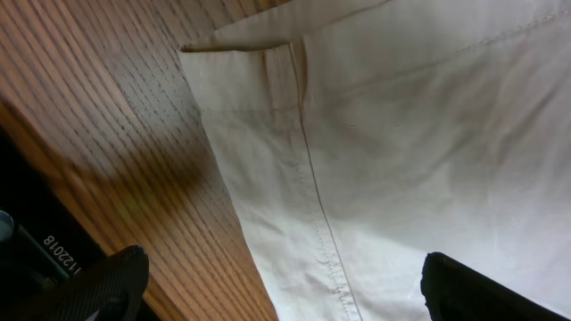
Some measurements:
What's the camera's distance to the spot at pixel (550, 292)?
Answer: Approx. 16.5 cm
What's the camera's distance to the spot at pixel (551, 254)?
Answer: Approx. 15.5 cm
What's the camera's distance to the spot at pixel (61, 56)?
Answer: Approx. 14.3 cm
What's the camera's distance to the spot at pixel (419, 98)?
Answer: Approx. 13.1 cm
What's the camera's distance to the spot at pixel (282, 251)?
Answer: Approx. 17.5 cm
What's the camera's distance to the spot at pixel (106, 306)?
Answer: Approx. 7.8 cm
